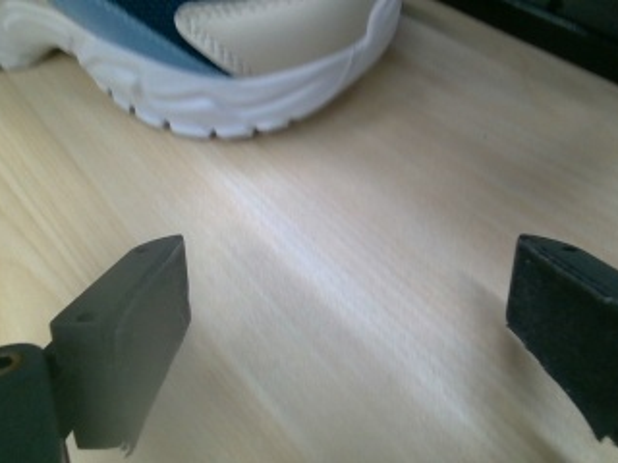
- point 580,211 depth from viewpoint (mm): 122
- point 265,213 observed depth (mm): 133
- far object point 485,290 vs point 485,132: point 485,132
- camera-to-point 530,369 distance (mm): 103
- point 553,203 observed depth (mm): 124
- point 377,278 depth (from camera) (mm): 119
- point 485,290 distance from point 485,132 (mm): 56
